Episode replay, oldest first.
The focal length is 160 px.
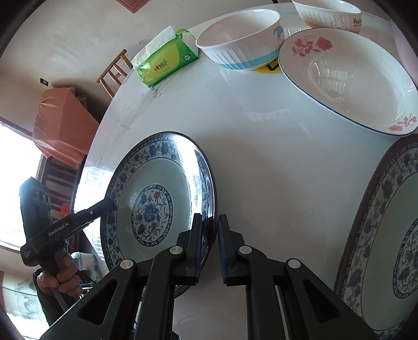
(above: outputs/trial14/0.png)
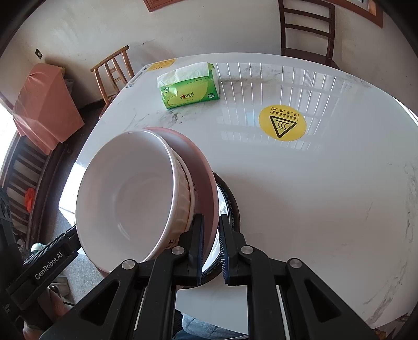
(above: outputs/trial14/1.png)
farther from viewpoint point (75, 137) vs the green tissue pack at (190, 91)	point (75, 137)
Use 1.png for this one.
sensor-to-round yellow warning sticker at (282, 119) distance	283 mm
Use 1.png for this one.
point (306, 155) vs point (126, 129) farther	point (126, 129)
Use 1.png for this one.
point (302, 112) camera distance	279 mm
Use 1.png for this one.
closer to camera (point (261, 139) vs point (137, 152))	point (137, 152)
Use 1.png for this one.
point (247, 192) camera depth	246 mm
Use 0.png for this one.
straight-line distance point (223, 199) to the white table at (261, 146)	59 mm
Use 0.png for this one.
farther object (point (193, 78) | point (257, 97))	point (193, 78)
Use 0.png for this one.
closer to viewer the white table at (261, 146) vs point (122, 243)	the white table at (261, 146)
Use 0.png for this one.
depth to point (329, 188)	99 mm
